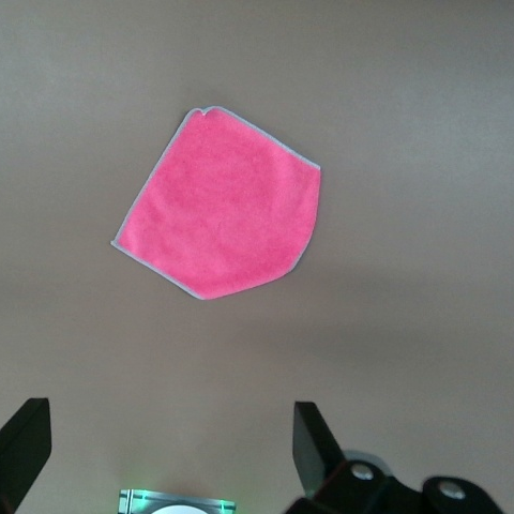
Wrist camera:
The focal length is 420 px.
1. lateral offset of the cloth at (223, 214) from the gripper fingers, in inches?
Right by 1.7 in
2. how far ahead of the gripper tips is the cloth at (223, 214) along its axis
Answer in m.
~0.423 m
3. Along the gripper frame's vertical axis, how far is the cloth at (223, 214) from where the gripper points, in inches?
Up by 2.8 in
